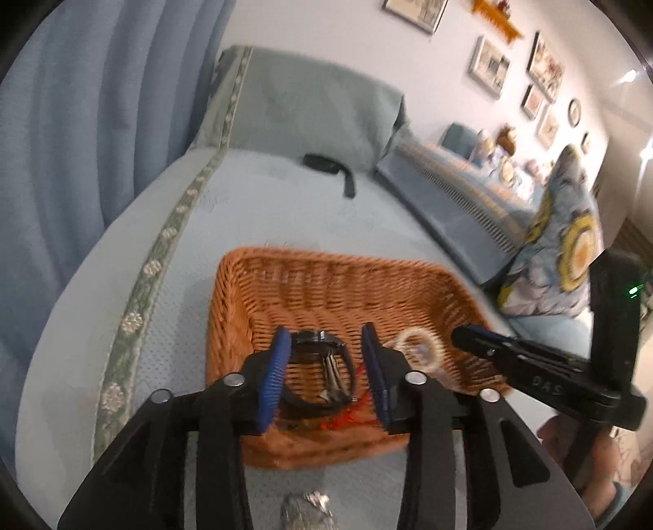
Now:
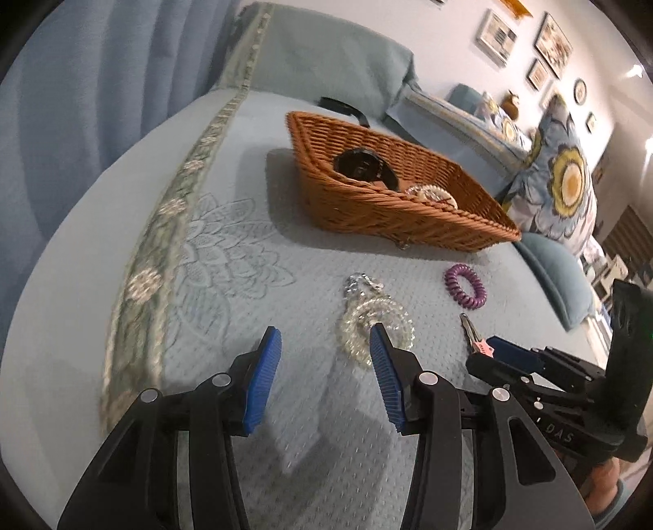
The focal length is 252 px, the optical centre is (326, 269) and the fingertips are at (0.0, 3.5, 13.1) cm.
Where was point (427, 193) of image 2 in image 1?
[407, 346]
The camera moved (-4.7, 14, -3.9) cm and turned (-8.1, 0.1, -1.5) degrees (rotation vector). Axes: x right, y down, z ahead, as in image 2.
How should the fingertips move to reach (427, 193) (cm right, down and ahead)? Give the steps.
Same point in image 1: (407, 346)
Lens distortion: too large to triangulate
Estimated depth ~ 27.9 cm
Right of the camera ~ 12.2 cm
Down from the camera ~ -9.3 cm
Offset = (right, down, depth) - fingertips = (12.2, -9.3, 27.9) - (0.0, 3.5, 13.1) = (12.2, -12.8, 14.8) cm
Is that point where the fingertips would close? no
